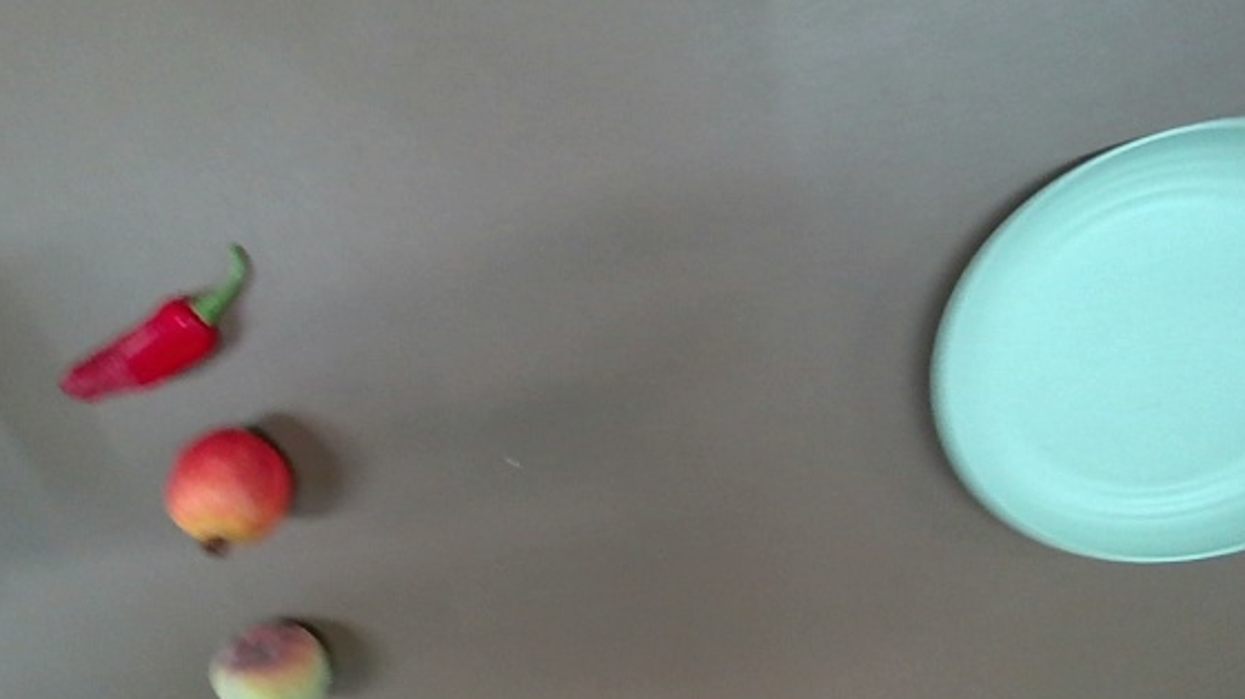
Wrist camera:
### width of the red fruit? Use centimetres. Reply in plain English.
Best guess: 7.8 cm.

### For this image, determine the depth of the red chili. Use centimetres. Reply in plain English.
The camera is 55.3 cm from the red chili.

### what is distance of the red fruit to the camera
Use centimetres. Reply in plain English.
Maybe 54.6 cm.

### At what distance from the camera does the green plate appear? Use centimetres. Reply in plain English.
That's 44.5 cm.

